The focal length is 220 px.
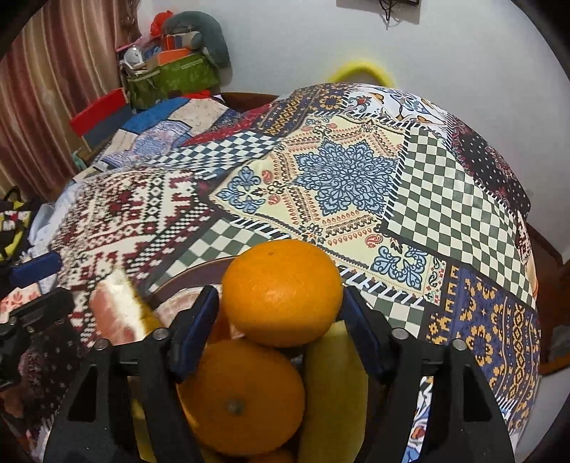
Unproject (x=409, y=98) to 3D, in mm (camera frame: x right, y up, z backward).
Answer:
(241, 253, -294)

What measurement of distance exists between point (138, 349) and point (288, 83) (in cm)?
143.3

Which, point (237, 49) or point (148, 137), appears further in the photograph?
point (237, 49)

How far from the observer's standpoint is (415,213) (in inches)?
7.86

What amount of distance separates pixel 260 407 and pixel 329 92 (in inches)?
17.57

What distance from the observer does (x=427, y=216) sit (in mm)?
197

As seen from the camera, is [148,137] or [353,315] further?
[148,137]

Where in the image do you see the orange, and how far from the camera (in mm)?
(281,297), 88 mm

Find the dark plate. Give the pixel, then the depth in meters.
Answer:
(200, 273), 0.146 meters

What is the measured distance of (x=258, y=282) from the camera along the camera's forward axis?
93 mm

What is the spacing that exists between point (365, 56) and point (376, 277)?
1175 mm

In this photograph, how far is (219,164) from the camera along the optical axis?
0.24 metres

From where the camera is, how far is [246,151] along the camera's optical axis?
29.2cm

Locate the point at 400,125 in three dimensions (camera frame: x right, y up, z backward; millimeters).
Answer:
(183, 166, -261)

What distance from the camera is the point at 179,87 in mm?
1011

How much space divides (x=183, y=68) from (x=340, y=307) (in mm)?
1488

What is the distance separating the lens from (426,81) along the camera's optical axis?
27.50 inches

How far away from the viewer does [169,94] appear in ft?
2.64

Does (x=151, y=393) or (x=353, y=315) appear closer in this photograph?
(x=151, y=393)
